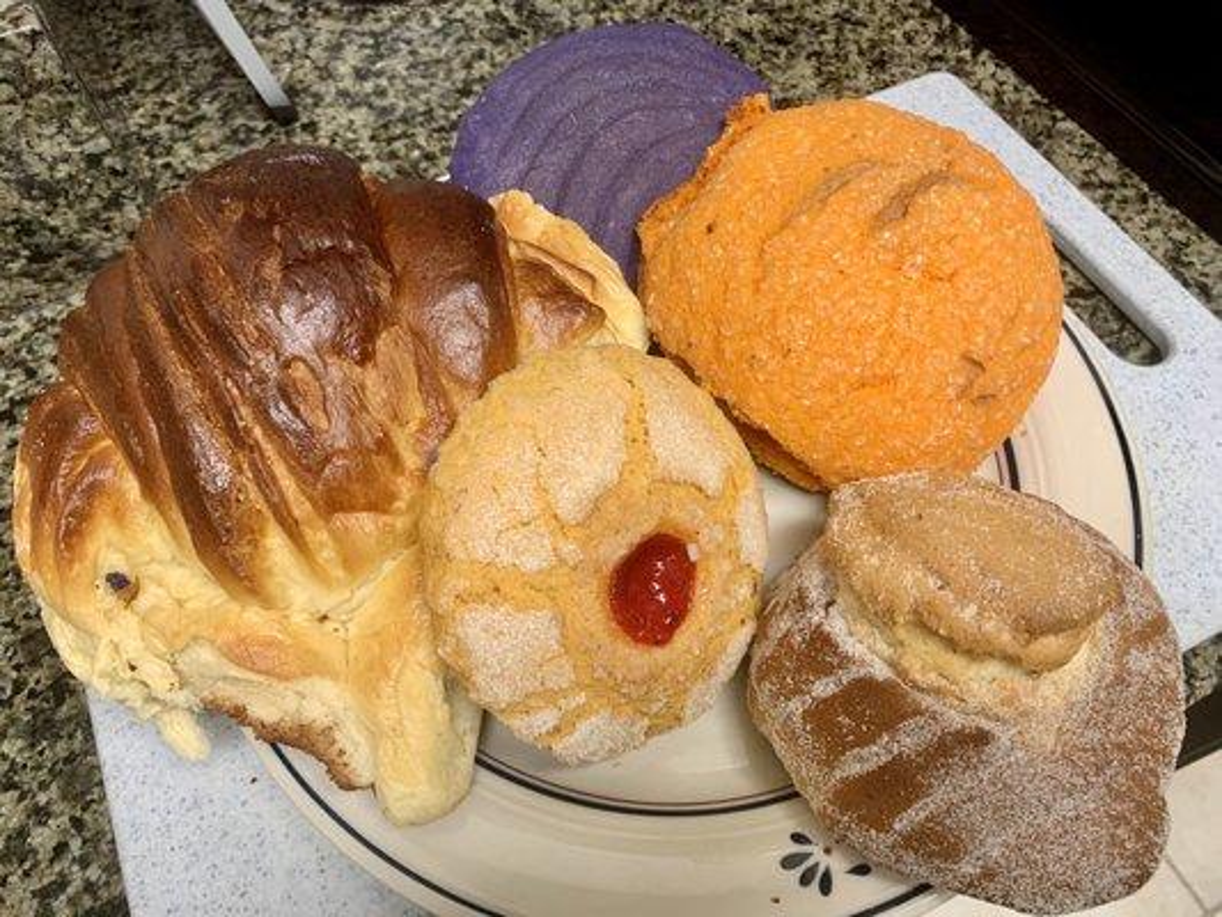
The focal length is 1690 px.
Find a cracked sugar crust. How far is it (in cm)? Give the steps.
Pixel: (572, 535)
Edge pixels: (576, 759), (604, 347)
Size in the image = sqrt((604 - 576)^2 + (759 - 347)^2) = 413 px
True size ≈ 10.4 cm
Distance from the camera = focal length * true size / size in the image = 1690 * 10.4 / 413 = 42.6 cm
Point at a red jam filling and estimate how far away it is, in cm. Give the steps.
Pixel: (654, 590)
Edge pixels: (638, 643), (668, 535)
Size in the image = sqrt((668 - 638)^2 + (643 - 535)^2) = 112 px
True size ≈ 2.8 cm
Distance from the camera = focal length * true size / size in the image = 1690 * 2.8 / 112 = 42.2 cm
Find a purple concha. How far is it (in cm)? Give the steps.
Pixel: (601, 124)
Edge pixels: (452, 177), (755, 74)
Size in the image = sqrt((755 - 452)^2 + (177 - 74)^2) = 320 px
True size ≈ 11.1 cm
Distance from the camera = focal length * true size / size in the image = 1690 * 11.1 / 320 = 58.6 cm
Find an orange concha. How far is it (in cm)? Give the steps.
Pixel: (856, 290)
Edge pixels: (668, 198), (1039, 381)
Size in the image = sqrt((1039 - 668)^2 + (381 - 198)^2) = 414 px
True size ≈ 11.8 cm
Distance from the camera = focal length * true size / size in the image = 1690 * 11.8 / 414 = 48.2 cm
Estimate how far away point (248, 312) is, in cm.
43.1
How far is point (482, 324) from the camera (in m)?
0.448
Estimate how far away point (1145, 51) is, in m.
0.696
